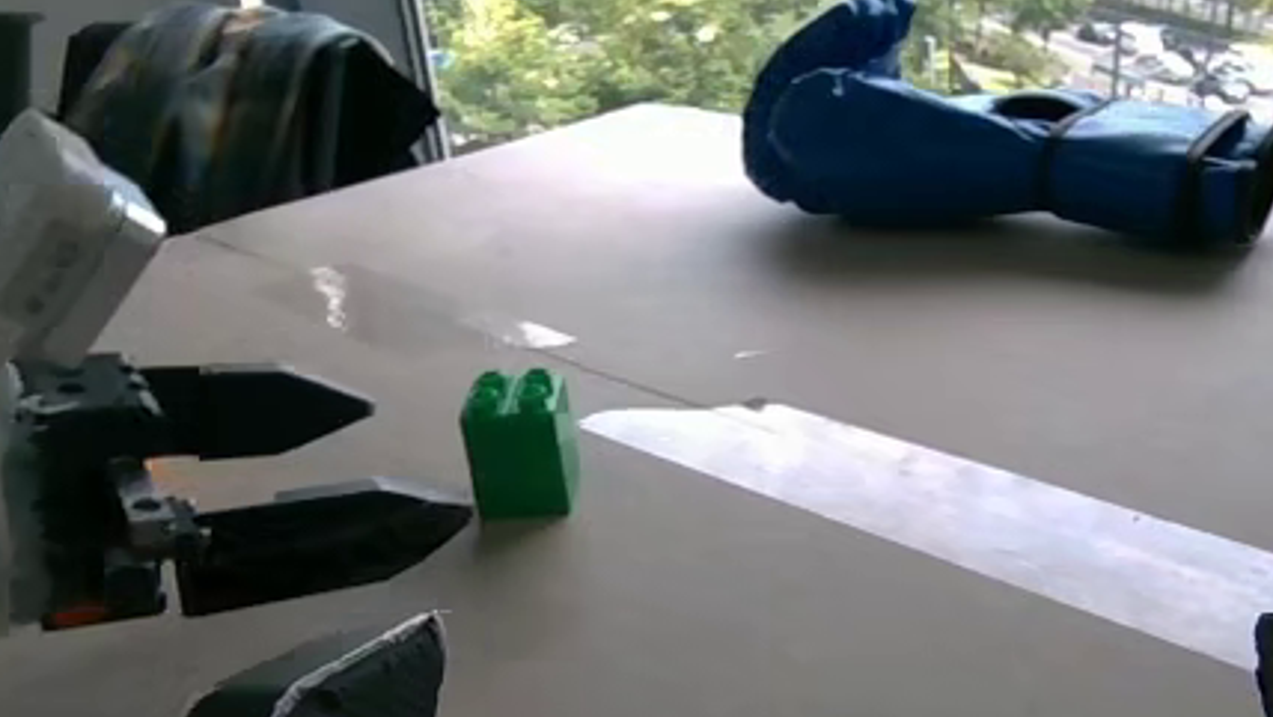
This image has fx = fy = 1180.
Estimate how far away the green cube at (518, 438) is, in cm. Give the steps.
Real size ≈ 4.9 cm
Opposite edges: (512, 376), (528, 521)
Size in the image = √((528 − 512)² + (521 − 376)²) = 146 px
Distance = focal length × real size ÷ size in the image = 1180 × 4.9 ÷ 146 = 39.6 cm
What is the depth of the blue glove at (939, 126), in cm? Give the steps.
Real size ≈ 27.2 cm
Opposite edges: (764, 61), (1249, 243)
Size in the image = √((1249 − 764)² + (243 − 61)²) = 518 px
Distance = focal length × real size ÷ size in the image = 1180 × 27.2 ÷ 518 = 62.0 cm
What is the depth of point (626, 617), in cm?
33.9
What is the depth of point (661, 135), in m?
0.863
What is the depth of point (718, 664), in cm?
31.7
